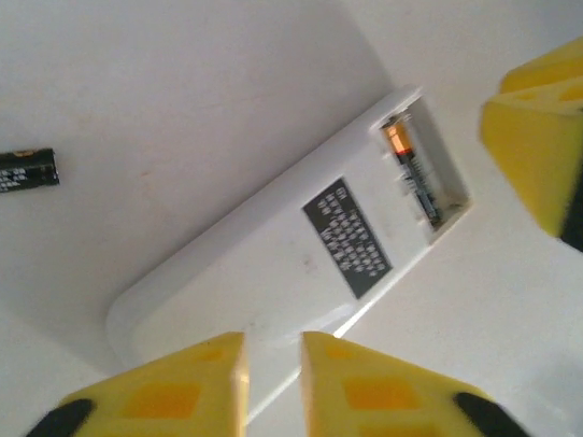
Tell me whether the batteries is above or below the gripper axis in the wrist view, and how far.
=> Up 1.9 centimetres
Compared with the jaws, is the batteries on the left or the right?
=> Right
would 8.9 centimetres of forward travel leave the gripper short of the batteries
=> Nope
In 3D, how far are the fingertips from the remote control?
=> 3.2 centimetres
